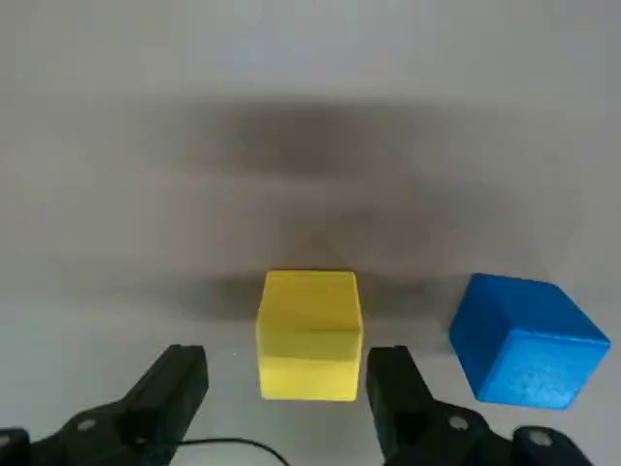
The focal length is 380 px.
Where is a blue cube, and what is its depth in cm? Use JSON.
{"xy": [523, 340], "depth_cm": 16.9}
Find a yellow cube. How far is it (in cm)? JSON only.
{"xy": [310, 334], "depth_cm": 16.5}
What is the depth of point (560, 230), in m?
0.20
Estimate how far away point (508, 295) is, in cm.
19.2
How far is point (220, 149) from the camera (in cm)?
18.1
